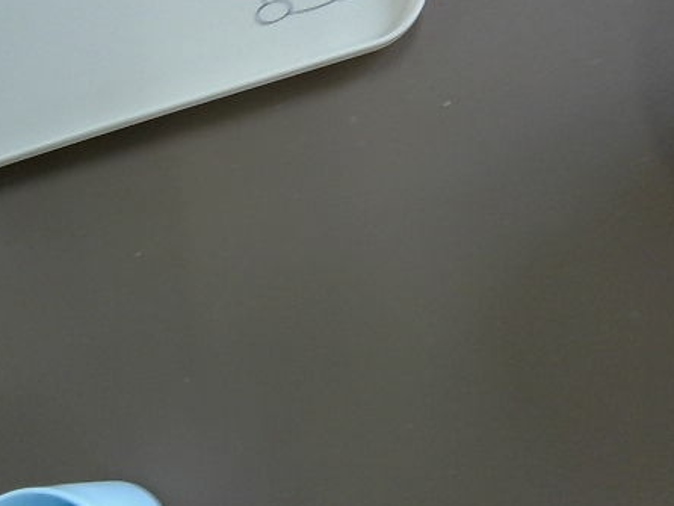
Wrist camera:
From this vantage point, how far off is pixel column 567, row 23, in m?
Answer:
Close to 0.357 meters.
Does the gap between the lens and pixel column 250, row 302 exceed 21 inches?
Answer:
no
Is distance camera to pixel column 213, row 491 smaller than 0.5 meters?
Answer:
yes
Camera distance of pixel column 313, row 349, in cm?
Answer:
About 34.0 centimeters.
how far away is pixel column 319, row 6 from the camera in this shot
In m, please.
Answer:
0.366 meters from the camera.
